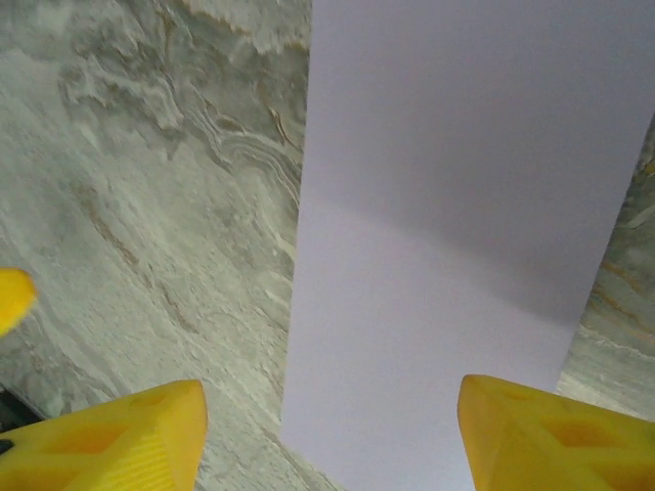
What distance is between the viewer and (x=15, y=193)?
28.3cm

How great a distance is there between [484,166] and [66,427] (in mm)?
120

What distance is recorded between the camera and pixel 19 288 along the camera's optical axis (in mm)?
184

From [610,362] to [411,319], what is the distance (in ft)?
0.195

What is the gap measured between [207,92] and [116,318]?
157 mm

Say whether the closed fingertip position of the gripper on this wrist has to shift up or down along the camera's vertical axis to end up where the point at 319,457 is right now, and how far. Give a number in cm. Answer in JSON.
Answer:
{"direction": "down", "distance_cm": 6.1}

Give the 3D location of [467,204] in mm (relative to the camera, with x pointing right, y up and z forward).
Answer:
(43, 13, 125)

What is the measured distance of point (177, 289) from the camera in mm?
209

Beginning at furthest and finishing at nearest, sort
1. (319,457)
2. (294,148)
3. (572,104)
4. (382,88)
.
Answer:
(319,457) → (294,148) → (382,88) → (572,104)

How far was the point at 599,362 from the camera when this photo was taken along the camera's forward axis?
0.377ft

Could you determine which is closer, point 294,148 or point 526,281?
point 526,281

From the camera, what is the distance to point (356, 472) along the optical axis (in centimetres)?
17.2

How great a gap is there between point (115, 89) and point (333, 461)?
0.209 metres

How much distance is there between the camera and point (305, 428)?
0.597 feet

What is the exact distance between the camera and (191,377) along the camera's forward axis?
0.219 m

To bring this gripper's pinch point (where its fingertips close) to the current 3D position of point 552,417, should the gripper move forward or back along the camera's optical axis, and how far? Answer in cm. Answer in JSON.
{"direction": "back", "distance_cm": 2.3}

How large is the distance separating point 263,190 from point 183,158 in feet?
0.161

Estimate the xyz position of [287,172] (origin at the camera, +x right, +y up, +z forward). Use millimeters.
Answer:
(-16, 29, 157)

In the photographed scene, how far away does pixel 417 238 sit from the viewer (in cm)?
13.6

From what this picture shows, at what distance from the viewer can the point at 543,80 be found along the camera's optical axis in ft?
0.353

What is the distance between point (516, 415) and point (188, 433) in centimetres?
6.5

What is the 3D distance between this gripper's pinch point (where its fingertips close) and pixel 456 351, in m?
0.061

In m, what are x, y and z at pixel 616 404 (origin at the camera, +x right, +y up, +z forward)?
(0.084, -0.046, 0.115)

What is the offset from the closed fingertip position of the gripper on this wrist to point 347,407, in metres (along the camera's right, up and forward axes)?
(0.007, -0.032, 0.074)

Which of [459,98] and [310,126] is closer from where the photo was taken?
[459,98]

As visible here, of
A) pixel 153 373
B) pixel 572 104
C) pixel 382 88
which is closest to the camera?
pixel 572 104
